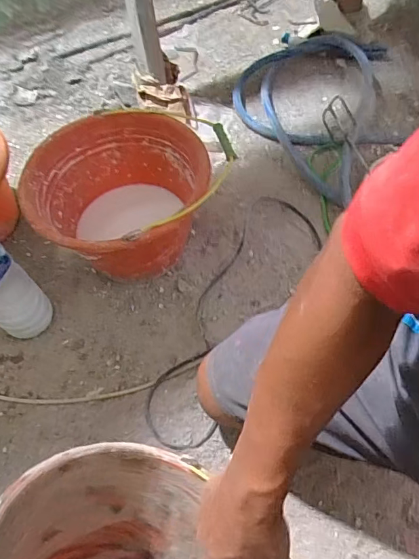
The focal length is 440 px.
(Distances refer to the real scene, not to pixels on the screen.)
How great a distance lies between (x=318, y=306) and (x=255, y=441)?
0.401 feet

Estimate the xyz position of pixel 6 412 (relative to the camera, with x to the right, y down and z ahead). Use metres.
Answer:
(-0.321, 0.210, 0.702)

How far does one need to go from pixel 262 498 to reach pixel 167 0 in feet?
4.360

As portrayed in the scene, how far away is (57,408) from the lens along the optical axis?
2.308ft

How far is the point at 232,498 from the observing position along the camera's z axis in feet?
1.217

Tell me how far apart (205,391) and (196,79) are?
0.817m

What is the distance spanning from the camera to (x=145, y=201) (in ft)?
2.783

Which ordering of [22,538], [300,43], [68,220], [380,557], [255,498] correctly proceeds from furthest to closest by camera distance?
[300,43] → [68,220] → [380,557] → [22,538] → [255,498]

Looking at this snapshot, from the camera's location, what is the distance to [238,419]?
563mm

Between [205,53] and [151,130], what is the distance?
525 millimetres

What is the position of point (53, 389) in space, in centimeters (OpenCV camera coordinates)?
(-25.3, 17.8, 71.8)

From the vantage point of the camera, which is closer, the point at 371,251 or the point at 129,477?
the point at 371,251

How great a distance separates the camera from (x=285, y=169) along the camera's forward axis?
0.935 m

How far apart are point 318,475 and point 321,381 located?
390 mm

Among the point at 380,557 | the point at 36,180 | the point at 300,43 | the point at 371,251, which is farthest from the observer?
the point at 300,43

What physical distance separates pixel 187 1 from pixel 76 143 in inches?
30.36

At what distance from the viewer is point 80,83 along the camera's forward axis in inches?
42.89

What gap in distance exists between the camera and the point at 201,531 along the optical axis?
0.416m

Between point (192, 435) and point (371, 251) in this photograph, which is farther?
point (192, 435)

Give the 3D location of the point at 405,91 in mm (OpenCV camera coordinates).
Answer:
(455, -435, 1031)

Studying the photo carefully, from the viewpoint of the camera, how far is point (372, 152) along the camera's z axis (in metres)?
0.916

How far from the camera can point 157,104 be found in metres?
0.956

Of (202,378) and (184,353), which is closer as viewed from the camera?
(202,378)
